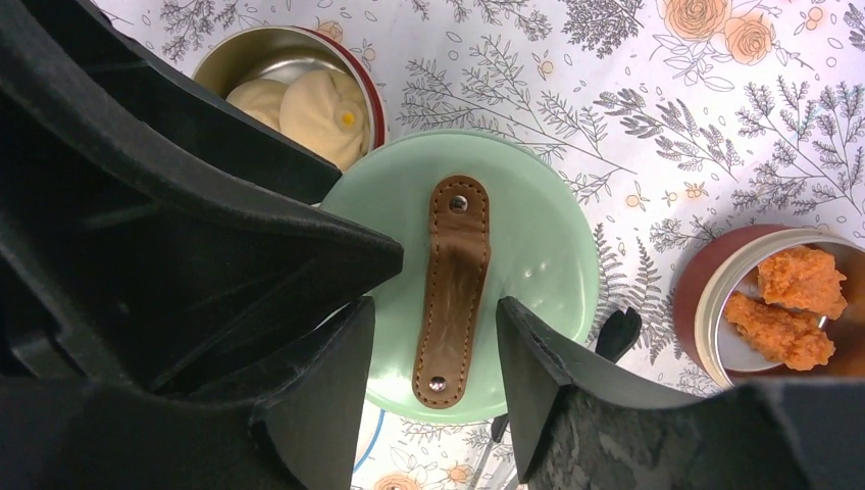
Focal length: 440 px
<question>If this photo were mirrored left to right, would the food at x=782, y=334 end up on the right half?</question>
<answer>no</answer>
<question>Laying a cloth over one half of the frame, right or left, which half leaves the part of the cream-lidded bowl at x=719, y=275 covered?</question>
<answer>right</answer>
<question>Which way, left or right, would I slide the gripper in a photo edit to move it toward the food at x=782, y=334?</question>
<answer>right</answer>
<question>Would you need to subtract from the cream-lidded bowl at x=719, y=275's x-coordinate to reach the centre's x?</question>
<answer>yes</answer>
